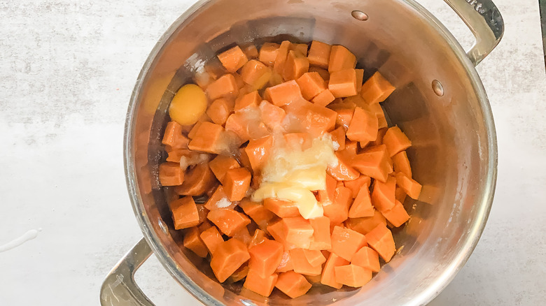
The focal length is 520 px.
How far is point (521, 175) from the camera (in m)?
0.496
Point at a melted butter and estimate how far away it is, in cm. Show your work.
Location: (297, 173)
Edges: (259, 200), (329, 135)
Apparent size = √((329 - 259)² + (200 - 135)²) = 96 px
Physical size ≈ 8.0 cm
Depth = focal length × physical size / apparent size = 520 × 8.0 / 96 = 43.3 cm
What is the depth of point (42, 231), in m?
0.487
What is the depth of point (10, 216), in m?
0.489
